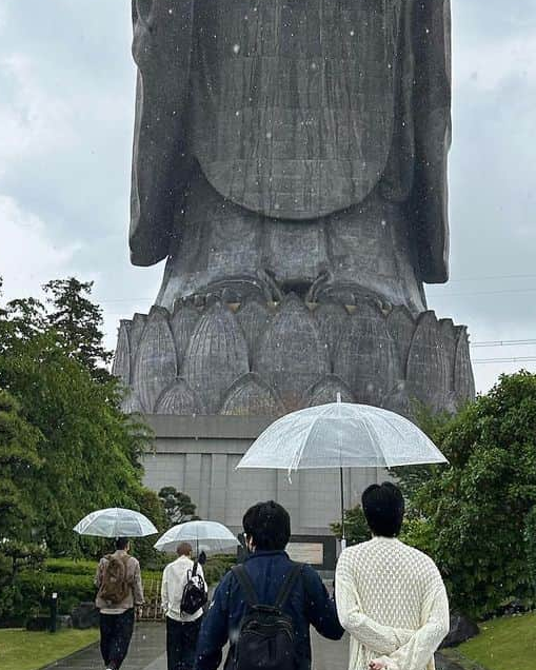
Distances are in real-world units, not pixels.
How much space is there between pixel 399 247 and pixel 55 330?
44.4 ft

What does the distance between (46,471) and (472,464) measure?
16.5ft

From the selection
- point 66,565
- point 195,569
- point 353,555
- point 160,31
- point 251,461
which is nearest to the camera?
point 353,555

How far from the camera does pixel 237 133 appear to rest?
2811 cm

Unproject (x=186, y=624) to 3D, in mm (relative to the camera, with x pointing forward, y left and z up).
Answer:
(10664, 642, -2277)

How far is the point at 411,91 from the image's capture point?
2856 centimetres

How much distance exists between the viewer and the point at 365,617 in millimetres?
4354

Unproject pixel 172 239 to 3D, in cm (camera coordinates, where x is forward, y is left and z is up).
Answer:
(3024, 223, 222)

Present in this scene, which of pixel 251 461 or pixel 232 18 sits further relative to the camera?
pixel 232 18

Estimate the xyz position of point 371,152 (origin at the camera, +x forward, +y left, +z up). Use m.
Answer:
(28.23, -2.26, 3.99)

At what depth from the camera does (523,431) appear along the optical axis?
14.4 meters

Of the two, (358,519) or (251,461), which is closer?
(251,461)

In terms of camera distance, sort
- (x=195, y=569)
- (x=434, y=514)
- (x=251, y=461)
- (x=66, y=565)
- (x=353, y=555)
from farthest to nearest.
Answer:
(x=66, y=565) > (x=434, y=514) > (x=195, y=569) > (x=251, y=461) > (x=353, y=555)

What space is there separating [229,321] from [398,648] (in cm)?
2363

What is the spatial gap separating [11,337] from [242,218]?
1356 cm

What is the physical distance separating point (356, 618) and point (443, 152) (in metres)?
25.6

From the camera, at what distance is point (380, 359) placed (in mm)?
28166

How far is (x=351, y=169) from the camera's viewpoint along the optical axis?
2812cm

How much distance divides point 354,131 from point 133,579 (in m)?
17.8

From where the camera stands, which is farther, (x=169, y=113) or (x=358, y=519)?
(x=169, y=113)

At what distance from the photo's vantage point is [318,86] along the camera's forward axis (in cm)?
2784

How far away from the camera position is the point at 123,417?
70.0 ft

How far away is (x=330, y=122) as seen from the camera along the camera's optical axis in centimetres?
2787
